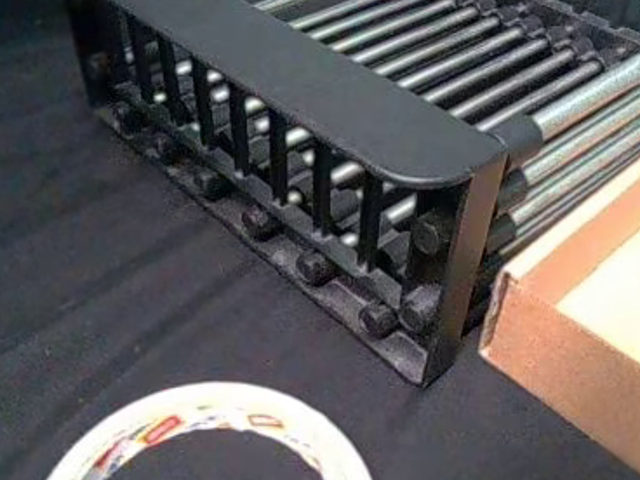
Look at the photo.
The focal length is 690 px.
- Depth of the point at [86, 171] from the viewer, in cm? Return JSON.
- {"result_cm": 30}
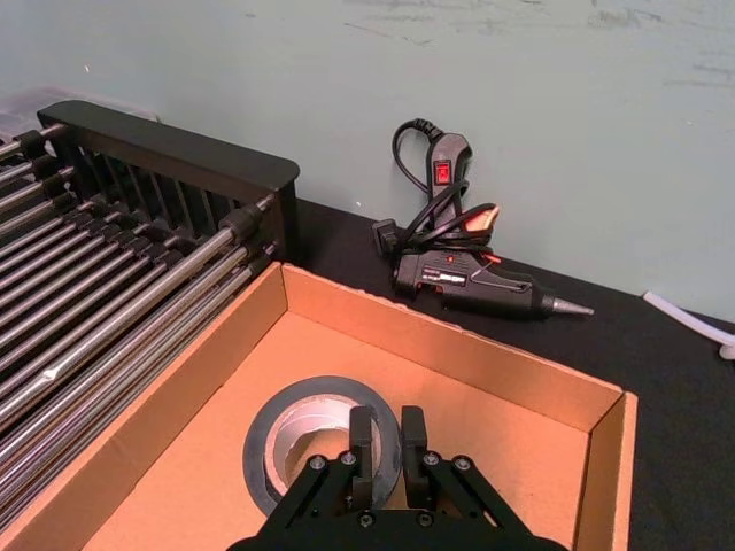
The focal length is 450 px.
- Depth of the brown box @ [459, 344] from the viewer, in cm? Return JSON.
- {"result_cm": 24}
